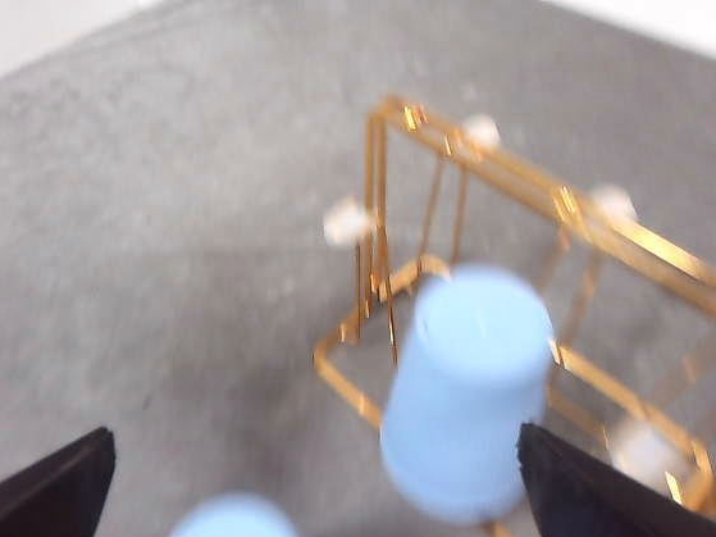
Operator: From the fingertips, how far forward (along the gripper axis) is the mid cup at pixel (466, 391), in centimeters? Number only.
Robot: 10.6
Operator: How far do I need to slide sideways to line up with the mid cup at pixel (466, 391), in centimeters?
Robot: 6.1 to the right
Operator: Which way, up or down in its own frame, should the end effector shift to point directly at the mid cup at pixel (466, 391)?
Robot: down
